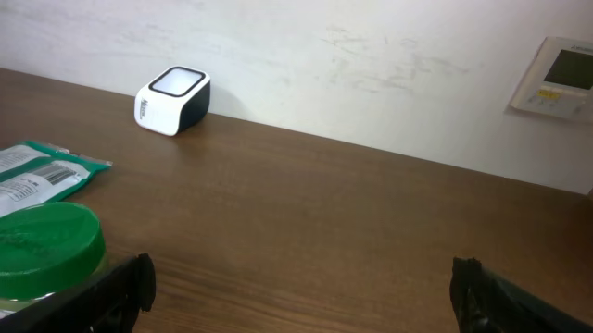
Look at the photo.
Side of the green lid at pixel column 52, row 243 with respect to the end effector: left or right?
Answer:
Left
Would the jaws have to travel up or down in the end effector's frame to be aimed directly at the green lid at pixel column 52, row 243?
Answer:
Down
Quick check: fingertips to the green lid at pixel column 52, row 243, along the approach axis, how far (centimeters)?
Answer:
Around 8.0 centimetres
